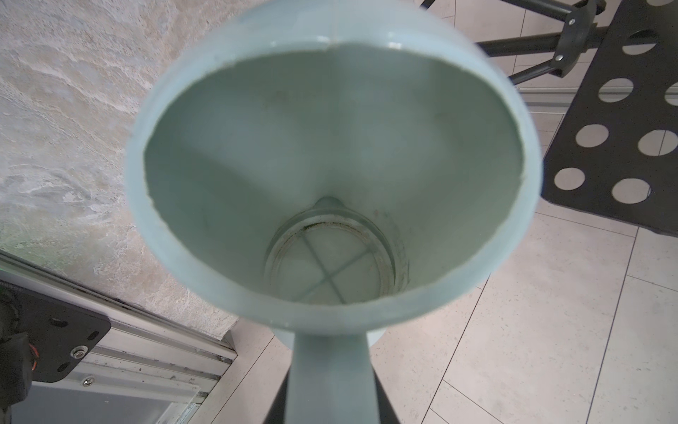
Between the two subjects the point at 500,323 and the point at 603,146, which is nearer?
the point at 603,146

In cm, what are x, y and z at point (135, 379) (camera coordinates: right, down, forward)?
(-25.5, 19.0, 31.1)

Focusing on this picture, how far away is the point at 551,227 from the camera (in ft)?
1.24

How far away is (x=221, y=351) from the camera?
0.41m

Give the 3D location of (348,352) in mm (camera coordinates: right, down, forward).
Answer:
(5, 29, 57)

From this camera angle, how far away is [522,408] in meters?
0.28

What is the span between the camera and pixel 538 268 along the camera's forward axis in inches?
13.97

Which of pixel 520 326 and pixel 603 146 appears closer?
pixel 603 146

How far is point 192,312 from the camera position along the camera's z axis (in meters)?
0.35

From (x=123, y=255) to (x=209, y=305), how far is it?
13.9 cm

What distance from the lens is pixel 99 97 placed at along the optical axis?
0.704 feet

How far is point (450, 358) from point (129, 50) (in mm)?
496

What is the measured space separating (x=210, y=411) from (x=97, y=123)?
424mm

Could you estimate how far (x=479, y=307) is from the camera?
355 mm

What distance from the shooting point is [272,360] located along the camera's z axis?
412mm

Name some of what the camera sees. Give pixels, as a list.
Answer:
- pale blue watering can (330, 147)

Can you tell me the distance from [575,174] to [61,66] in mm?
487

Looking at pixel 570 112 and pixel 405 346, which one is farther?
pixel 405 346
